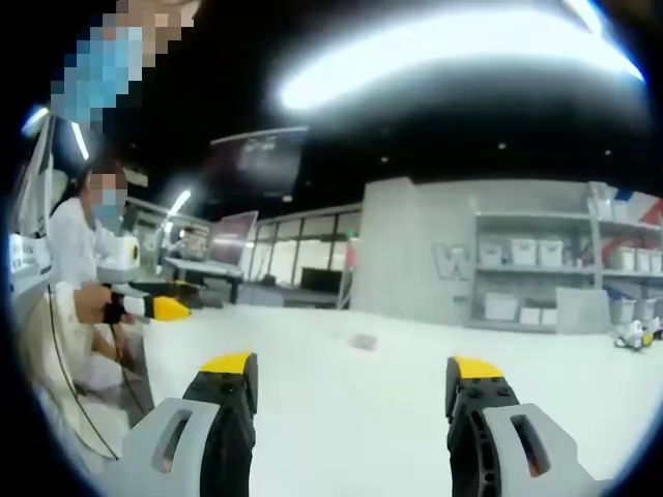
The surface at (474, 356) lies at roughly 0.46 metres from the camera.
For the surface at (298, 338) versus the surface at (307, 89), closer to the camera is the surface at (298, 338).
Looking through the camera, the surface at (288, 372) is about 0.30 metres away.
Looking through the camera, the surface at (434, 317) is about 2.42 metres away.
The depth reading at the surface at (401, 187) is 3.07 metres.
